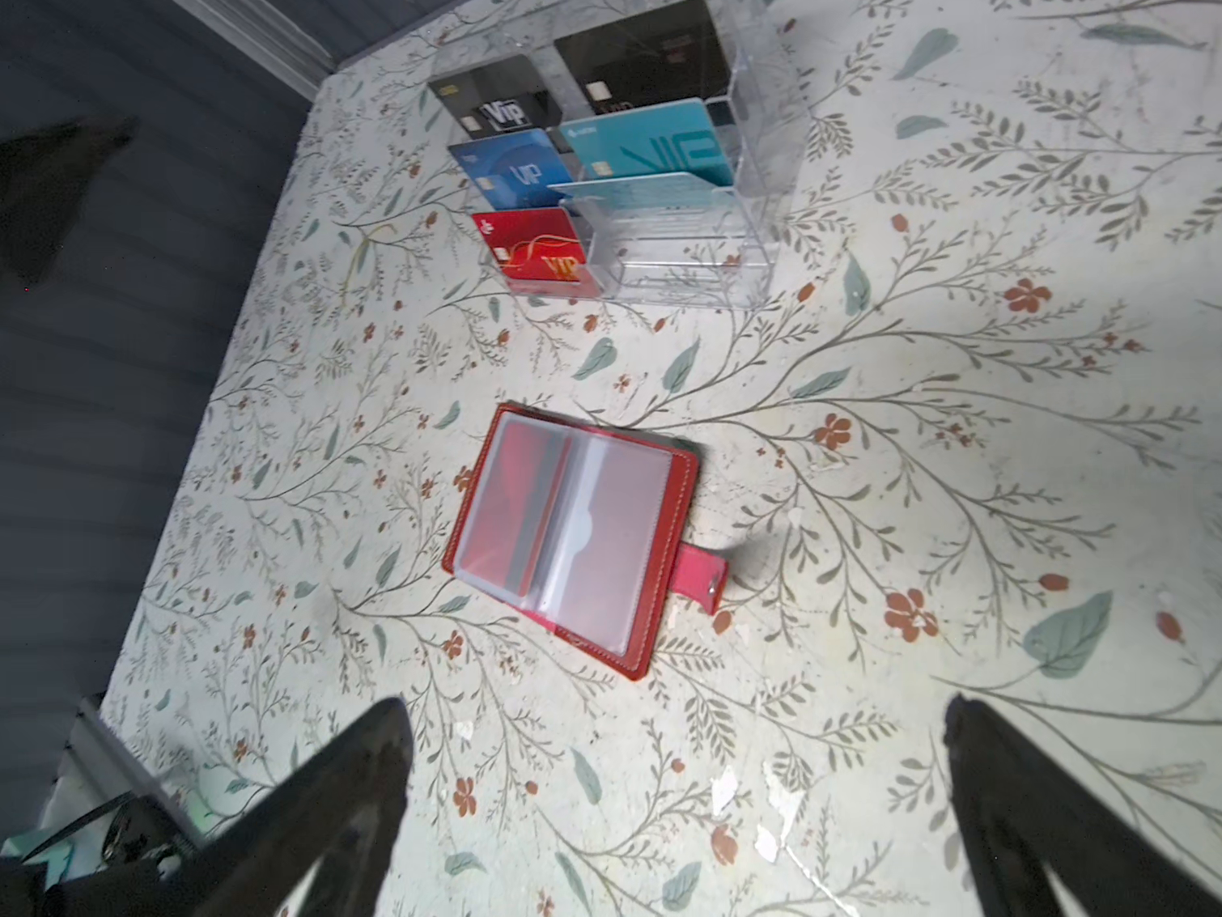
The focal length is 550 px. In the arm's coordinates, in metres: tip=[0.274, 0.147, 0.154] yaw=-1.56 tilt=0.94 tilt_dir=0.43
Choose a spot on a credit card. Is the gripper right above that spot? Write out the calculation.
Credit card: at (513, 166)
Going straight down, the gripper lands at: (857, 678)
Gap right in the picture ≈ -0.151 m
Gap up in the picture ≈ 0.257 m
Picture right, in the arm's axes = (cos(yaw), sin(yaw)) = (cos(-1.56), sin(-1.56)) = (0.011, -1.000)
Picture up, in the arm's axes = (-sin(yaw), cos(yaw)) = (1.000, 0.011)
Move = gap right · picture right + gap up · picture up = -0.151 · (0.011, -1.000) + 0.257 · (1.000, 0.011) = (0.255, 0.154) m
Goal = tip + move = (0.274, 0.147) + (0.255, 0.154) = (0.529, 0.301) m
Distance to move = √(0.255² + 0.154²) = 0.298 m
Lined up (within 0.02 m)? 0.298 ≥ 0.02, so no
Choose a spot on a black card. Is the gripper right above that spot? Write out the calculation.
Black card: at (497, 99)
Going straight down, the gripper lands at: (857, 678)
Gap right in the picture ≈ -0.142 m
Gap up in the picture ≈ 0.278 m
Picture right, in the arm's axes = (cos(yaw), sin(yaw)) = (cos(-1.56), sin(-1.56)) = (0.011, -1.000)
Picture up, in the arm's axes = (-sin(yaw), cos(yaw)) = (1.000, 0.011)
Move = gap right · picture right + gap up · picture up = -0.142 · (0.011, -1.000) + 0.278 · (1.000, 0.011) = (0.276, 0.145) m
Goal = tip + move = (0.274, 0.147) + (0.276, 0.145) = (0.550, 0.292) m
Distance to move = √(0.276² + 0.145²) = 0.312 m
Lined up (within 0.02 m)? 0.312 ≥ 0.02, so no
